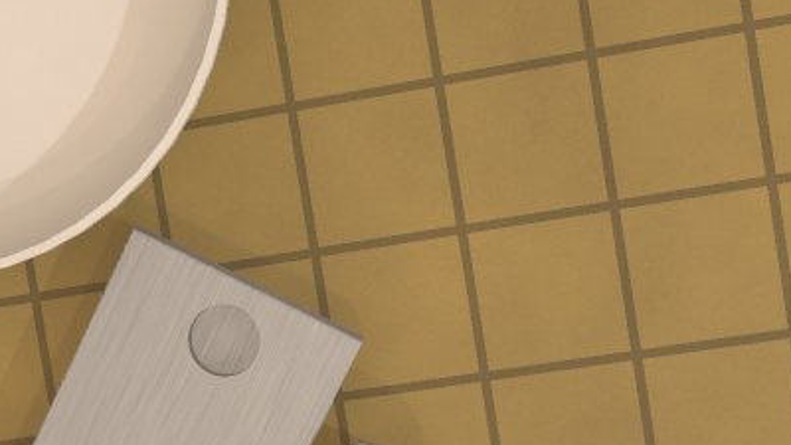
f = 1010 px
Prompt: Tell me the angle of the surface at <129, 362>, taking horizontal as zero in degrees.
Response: 0 deg

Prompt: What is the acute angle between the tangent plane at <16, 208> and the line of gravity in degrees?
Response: 70 deg

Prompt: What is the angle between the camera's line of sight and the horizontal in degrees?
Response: 89 deg

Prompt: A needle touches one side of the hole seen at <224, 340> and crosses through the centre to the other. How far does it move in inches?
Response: 0.7 inches

